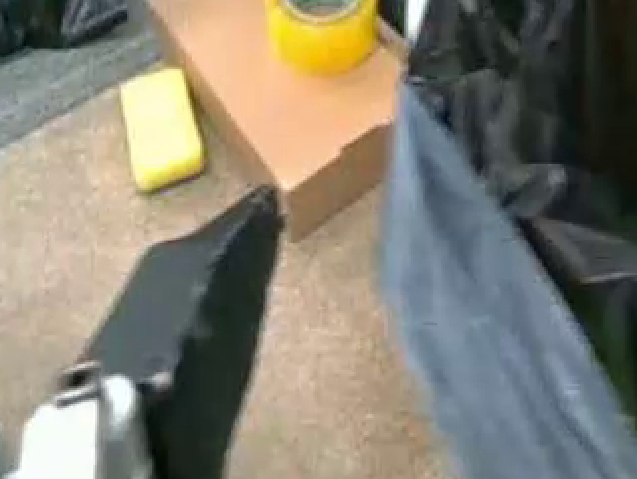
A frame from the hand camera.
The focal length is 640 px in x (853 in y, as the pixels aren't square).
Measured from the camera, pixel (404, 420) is 54 centimeters away.
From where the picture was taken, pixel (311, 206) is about 64 centimeters away.
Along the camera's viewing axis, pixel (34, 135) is 74 centimeters out.
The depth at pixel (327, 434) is 54 centimeters.
